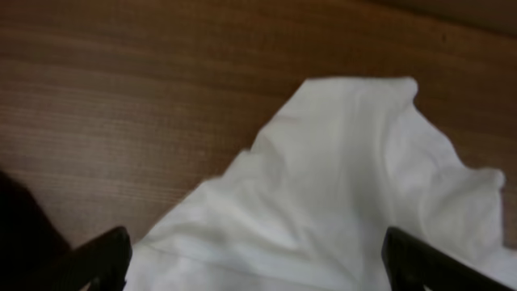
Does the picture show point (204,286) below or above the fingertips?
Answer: Below
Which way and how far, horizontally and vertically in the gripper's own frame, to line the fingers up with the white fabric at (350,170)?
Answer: 6.9 centimetres to the right, then 2.8 centimetres down
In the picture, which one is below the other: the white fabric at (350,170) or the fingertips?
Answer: The fingertips
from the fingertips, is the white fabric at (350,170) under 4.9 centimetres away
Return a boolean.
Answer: False
